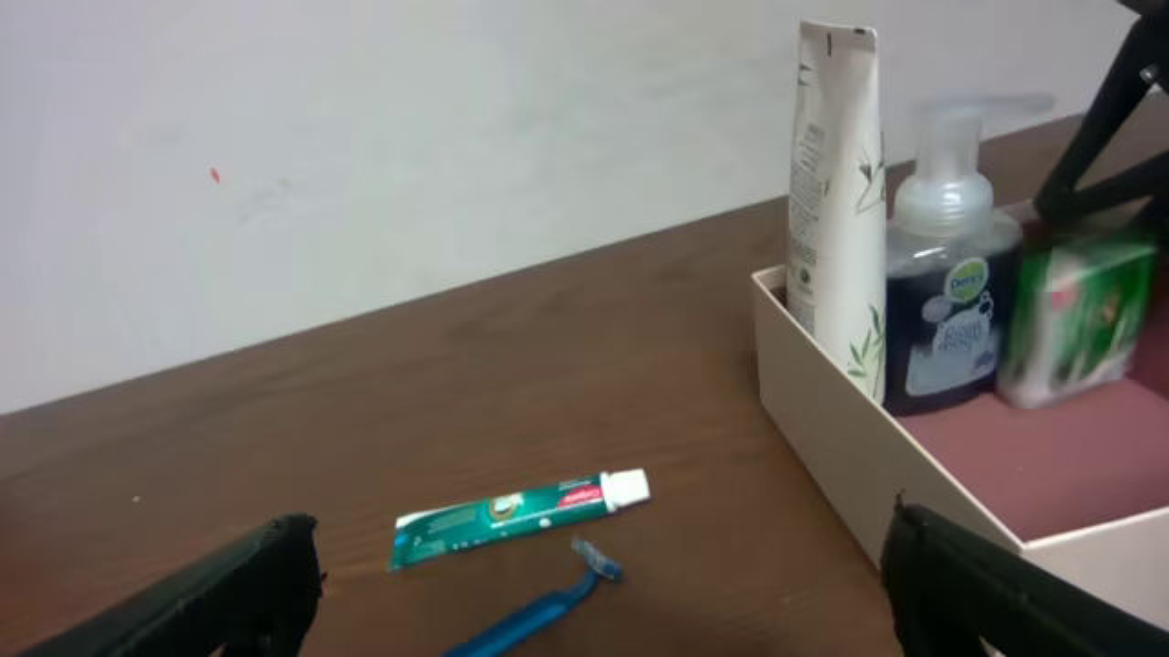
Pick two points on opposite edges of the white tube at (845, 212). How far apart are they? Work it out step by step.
Actual size ≈ 4.2 cm
Endpoints: (789, 212), (884, 212)
Size in the image = 884 − 789 = 95 px
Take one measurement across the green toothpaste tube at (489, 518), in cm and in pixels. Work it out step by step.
Actual size ≈ 14.3 cm
Endpoints: (394, 543), (646, 479)
Size in the image = √((646 − 394)² + (543 − 479)²) = 260 px
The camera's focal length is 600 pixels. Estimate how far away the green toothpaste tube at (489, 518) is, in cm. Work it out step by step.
Distance = focal length × actual size ÷ size in the image = 600 × 14.3 ÷ 260 = 33.0 cm
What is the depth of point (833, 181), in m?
0.239
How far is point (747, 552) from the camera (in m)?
0.283
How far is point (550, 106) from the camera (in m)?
0.549
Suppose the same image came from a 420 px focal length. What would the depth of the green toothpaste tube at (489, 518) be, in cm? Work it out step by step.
Distance = focal length × actual size ÷ size in the image = 420 × 14.3 ÷ 260 = 23.1 cm
